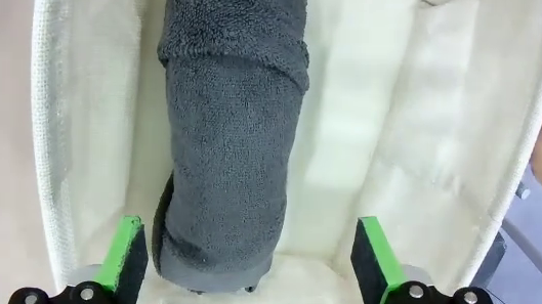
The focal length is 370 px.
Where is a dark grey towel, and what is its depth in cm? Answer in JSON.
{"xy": [231, 117], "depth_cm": 17.9}
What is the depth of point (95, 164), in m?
0.190
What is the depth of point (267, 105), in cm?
18.3
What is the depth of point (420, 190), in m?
0.233
